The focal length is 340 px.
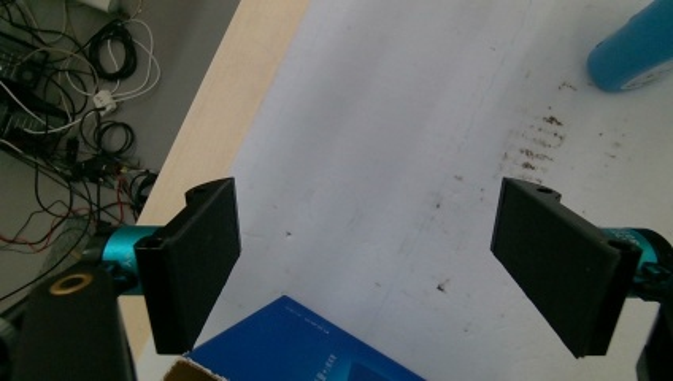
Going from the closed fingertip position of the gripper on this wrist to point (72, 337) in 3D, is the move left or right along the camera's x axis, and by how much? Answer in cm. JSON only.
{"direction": "left", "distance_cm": 5.0}

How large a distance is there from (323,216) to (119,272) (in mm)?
270

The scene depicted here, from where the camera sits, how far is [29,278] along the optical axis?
120.7 cm

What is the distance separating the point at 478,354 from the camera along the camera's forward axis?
30.5cm

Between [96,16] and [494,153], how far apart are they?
57.26 inches

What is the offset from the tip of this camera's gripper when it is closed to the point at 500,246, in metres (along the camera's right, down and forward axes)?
(0.044, 0.012, 0.002)

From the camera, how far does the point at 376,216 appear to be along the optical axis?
1.085ft

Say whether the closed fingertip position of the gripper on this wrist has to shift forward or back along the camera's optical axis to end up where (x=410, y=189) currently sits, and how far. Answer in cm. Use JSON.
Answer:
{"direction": "forward", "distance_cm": 21.3}

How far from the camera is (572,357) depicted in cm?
28.9

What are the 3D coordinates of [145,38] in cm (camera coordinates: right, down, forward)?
(-64.8, -51.4, 116.5)

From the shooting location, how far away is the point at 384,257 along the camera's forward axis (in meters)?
0.327

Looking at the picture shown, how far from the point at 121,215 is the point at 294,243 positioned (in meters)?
1.049

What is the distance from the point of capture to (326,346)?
0.283 m

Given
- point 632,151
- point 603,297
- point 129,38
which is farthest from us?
point 129,38

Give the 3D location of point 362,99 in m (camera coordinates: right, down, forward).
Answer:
(0.027, -0.089, 0.340)

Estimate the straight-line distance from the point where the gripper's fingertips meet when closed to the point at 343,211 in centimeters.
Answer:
22.6

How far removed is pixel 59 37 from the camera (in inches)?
48.48

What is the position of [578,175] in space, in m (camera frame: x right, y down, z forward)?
(0.212, -0.012, 0.297)

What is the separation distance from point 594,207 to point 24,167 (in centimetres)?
164.1

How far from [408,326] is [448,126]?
19.0 centimetres

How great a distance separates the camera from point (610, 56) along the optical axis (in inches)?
10.41

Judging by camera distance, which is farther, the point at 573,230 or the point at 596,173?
the point at 596,173

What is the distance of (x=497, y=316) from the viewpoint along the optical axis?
30.3cm

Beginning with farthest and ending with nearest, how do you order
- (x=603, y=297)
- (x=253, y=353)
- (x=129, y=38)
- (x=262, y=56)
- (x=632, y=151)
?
1. (x=129, y=38)
2. (x=262, y=56)
3. (x=632, y=151)
4. (x=253, y=353)
5. (x=603, y=297)

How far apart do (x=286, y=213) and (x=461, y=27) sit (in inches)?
9.72

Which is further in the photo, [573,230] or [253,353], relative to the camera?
[253,353]

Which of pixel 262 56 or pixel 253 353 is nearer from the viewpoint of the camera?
pixel 253 353
